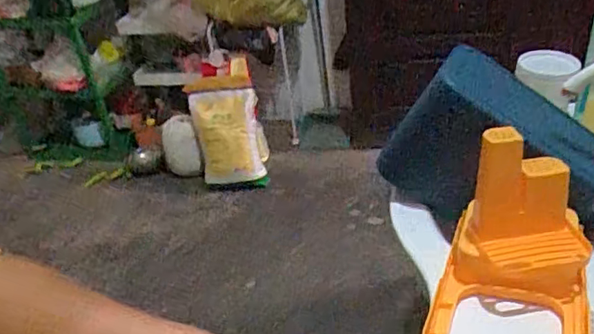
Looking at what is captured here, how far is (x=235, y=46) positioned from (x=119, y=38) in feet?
2.05

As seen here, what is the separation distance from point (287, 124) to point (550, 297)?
214.7cm

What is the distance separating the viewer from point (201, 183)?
2519 millimetres

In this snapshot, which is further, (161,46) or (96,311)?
(161,46)

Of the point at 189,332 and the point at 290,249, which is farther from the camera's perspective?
the point at 290,249

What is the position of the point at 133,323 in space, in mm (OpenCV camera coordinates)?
(-119, 116, 413)

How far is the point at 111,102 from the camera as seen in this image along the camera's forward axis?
2.83 metres

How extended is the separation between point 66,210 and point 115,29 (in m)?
0.88

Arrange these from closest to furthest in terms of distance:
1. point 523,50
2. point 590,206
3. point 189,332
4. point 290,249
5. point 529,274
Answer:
point 189,332 → point 529,274 → point 590,206 → point 523,50 → point 290,249

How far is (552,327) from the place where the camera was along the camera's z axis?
2.150 ft

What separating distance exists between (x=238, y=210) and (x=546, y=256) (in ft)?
5.80

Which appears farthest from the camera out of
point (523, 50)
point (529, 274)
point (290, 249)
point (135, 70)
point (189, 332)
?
point (135, 70)

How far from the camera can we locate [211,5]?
7.936 ft

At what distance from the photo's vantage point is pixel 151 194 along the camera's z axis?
2.48 meters

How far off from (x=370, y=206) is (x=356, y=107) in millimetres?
531

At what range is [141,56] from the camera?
9.147 feet

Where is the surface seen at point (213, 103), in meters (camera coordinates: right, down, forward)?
(-0.344, -0.261, 2.419)

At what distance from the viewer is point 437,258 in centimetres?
99.9

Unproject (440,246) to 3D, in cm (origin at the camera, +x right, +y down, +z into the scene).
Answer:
(26.6, 14.8, 98.6)

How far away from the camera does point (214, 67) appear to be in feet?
7.96

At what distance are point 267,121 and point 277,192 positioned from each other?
1.731ft

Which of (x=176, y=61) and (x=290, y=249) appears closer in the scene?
(x=290, y=249)

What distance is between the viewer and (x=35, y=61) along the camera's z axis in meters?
2.54
